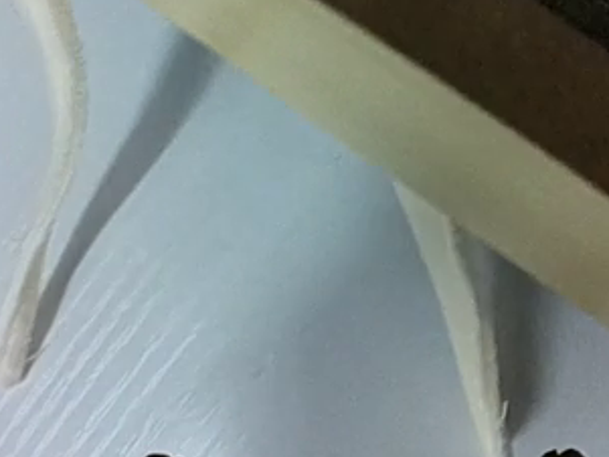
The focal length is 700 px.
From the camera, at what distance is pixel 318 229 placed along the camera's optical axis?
14.9cm

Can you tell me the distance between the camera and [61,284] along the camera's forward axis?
0.508ft

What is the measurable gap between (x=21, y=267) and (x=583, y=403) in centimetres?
13.0

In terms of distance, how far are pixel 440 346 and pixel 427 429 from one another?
0.059ft

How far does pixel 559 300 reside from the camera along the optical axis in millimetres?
142

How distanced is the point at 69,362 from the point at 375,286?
7.2 centimetres

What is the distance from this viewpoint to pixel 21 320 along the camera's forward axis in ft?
0.509

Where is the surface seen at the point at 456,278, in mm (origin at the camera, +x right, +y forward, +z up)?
(30, 138, -10)

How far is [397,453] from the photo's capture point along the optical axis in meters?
0.143

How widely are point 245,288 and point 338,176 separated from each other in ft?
0.103

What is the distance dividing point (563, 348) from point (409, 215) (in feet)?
0.145

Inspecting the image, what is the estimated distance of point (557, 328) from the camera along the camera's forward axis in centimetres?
14.1

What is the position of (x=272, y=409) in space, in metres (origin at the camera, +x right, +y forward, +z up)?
(-0.007, 0.147, -0.039)

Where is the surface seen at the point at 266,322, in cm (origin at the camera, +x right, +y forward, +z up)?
(-0.8, 14.9, -2.0)

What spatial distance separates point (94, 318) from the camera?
6.02 inches

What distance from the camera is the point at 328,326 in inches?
5.79

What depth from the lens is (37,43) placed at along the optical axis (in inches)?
6.31
